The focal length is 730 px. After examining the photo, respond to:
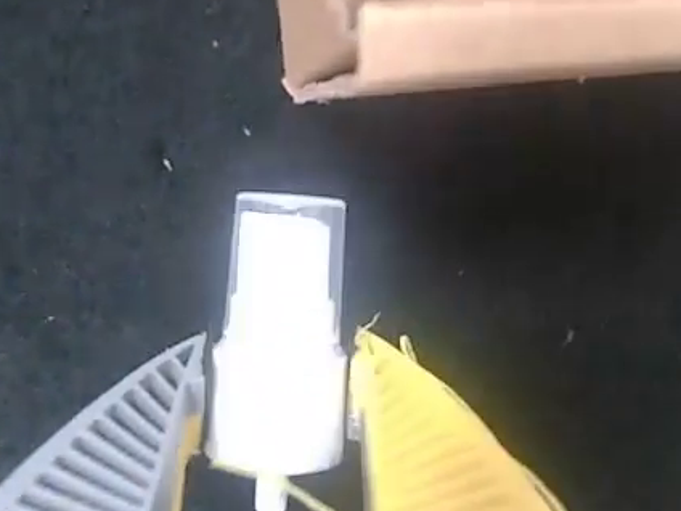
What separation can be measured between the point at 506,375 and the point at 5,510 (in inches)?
3.52

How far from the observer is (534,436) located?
0.142 meters

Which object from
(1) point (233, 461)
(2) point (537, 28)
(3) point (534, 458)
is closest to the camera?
(2) point (537, 28)

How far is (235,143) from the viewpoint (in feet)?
0.412

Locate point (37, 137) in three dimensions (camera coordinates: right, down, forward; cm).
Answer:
(-5.0, -2.0, 11.9)

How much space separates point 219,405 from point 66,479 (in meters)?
0.030

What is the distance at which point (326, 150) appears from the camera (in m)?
0.129

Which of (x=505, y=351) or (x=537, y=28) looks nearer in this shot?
(x=537, y=28)

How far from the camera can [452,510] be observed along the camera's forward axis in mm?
91

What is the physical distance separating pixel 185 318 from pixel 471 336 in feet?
0.173

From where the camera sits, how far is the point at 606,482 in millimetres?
145

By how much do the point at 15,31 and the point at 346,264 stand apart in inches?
2.65

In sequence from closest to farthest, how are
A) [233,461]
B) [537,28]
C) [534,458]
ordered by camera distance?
[537,28] → [233,461] → [534,458]

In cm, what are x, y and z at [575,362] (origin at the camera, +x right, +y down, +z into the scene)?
(4.5, 2.0, 14.1)

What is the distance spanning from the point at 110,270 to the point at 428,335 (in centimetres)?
5.8

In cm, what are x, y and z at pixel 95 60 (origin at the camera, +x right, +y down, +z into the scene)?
(-4.1, -3.2, 12.0)

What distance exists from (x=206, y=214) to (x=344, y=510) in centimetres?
6.0

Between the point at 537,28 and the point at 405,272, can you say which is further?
the point at 405,272

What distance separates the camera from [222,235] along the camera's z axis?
0.127 m

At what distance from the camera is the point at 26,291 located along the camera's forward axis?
0.122 m

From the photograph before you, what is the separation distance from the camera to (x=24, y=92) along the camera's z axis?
0.388 feet

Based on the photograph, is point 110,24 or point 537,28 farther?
point 110,24

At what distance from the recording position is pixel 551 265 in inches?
5.44
